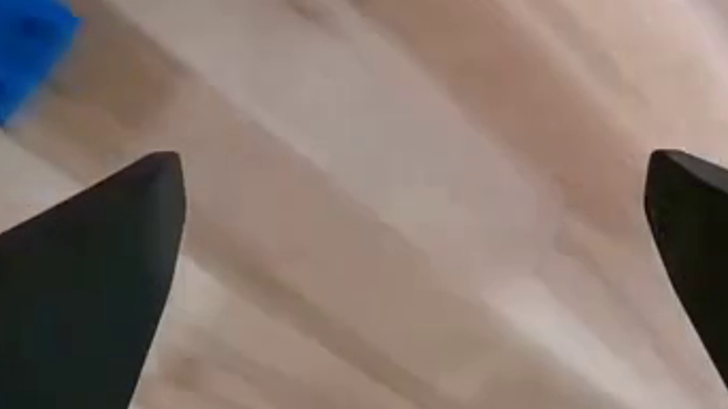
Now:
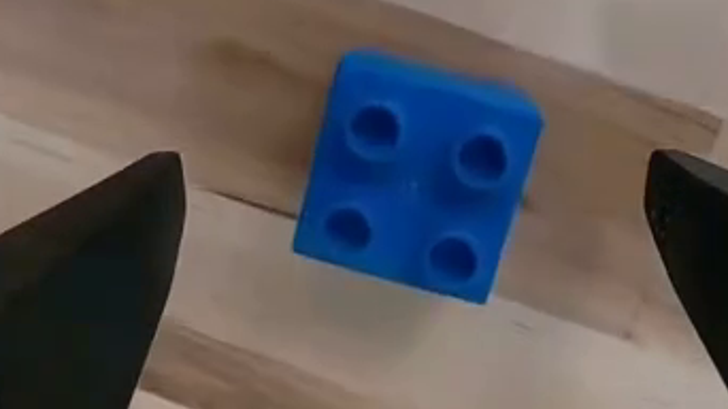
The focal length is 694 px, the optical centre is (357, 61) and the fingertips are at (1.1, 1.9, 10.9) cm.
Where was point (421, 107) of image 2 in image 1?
out of view
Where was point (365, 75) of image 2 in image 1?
out of view
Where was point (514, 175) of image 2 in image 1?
[54, 52]
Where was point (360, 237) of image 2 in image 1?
out of view
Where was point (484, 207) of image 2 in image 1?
[27, 66]
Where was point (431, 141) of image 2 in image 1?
[5, 12]
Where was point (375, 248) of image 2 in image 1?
out of view
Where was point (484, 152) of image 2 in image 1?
[43, 30]
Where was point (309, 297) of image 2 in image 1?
out of view
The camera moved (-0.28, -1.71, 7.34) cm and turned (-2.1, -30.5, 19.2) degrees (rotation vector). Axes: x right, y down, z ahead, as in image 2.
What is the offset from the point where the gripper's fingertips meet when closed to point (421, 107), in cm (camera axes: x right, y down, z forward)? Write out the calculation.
Match in image 1: out of view, so can't triangulate
Estimated depth ≈ 10.6 cm
Right of the camera = (x - centre x) * depth / focal length = (421 - 357) * 10.6 / 694 = 1.0 cm
Down from the camera = (y - centre y) * depth / focal length = (107 - 61) * 10.6 / 694 = 0.7 cm
From the fingertips = (right, down, depth) - fingertips = (1.0, 0.7, 10.6) - (1.1, 1.9, 10.9) = (-0.1, -1.2, -0.3) cm
If I closed now, would that point be between the fingertips? maybe
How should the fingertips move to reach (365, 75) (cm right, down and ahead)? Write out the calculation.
Match in image 1: out of view, so can't triangulate
Estimated depth ≈ 10.7 cm
Right of the camera = (x - centre x) * depth / focal length = (365 - 357) * 10.7 / 694 = 0.1 cm
Down from the camera = (y - centre y) * depth / focal length = (75 - 61) * 10.7 / 694 = 0.2 cm
From the fingertips = (right, down, depth) - fingertips = (0.1, 0.2, 10.7) - (1.1, 1.9, 10.9) = (-1.0, -1.7, -0.2) cm
If I closed now, would that point be between the fingertips? maybe
